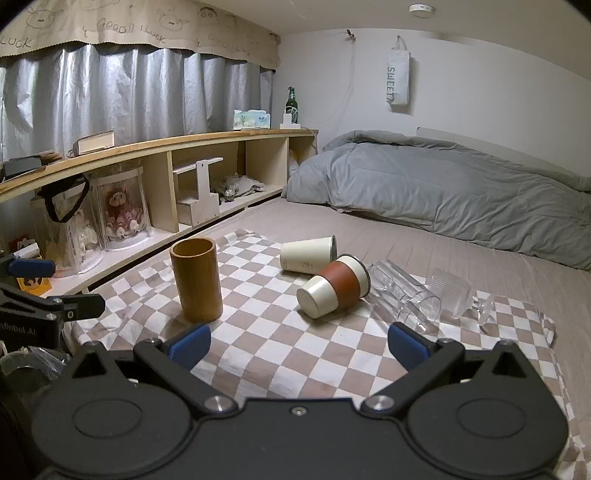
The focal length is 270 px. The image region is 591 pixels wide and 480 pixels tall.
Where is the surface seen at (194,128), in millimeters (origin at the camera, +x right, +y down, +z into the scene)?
(-478, -569, 1055)

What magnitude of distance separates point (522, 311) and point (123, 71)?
54.24 inches

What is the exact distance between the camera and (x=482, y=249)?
0.902m

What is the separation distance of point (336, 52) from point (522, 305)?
1503mm

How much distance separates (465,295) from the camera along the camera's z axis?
402 millimetres

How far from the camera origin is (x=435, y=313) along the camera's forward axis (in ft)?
1.350

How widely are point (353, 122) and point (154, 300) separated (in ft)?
4.448

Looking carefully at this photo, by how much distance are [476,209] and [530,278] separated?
1.215ft

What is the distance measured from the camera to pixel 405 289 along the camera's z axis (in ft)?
1.293

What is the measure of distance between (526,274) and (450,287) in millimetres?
614

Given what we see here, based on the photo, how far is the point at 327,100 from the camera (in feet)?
4.527

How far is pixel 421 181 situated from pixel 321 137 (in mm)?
697

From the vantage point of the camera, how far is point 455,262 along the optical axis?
80.1 cm

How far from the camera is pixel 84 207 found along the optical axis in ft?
1.837

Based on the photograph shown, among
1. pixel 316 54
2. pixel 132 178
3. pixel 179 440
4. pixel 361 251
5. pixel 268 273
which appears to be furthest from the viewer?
pixel 316 54

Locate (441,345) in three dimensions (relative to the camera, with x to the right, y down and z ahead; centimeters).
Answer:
(4.9, 3.1, 8.6)

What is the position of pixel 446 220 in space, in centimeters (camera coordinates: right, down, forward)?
(57.3, -14.7, 98.8)

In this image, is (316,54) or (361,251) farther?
(316,54)

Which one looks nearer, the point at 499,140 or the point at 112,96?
the point at 112,96

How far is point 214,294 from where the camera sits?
15.98 inches

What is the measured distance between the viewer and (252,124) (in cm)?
114.0

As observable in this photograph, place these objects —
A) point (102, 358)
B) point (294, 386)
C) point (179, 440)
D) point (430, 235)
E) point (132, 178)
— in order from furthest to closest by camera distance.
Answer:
point (430, 235) > point (132, 178) > point (294, 386) > point (102, 358) > point (179, 440)
